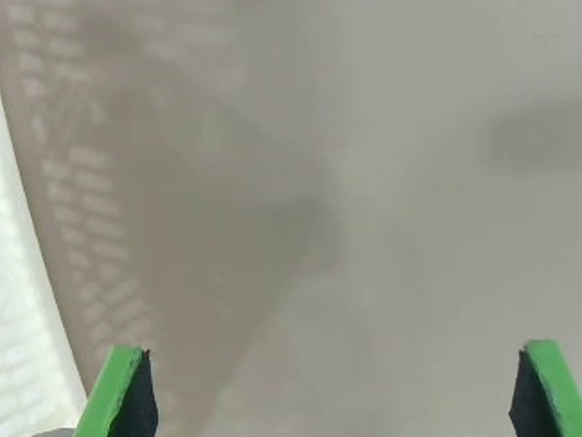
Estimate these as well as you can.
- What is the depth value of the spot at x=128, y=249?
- 11.7 inches
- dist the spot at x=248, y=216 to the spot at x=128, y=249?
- 2.4 inches
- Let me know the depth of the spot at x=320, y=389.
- 12.4 inches
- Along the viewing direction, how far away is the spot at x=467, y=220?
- 11.0 inches
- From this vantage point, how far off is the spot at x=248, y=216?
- 11.3 inches
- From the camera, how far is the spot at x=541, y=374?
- 4.6 inches
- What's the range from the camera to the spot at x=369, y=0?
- 9.9 inches
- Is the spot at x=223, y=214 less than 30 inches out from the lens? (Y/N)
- Y
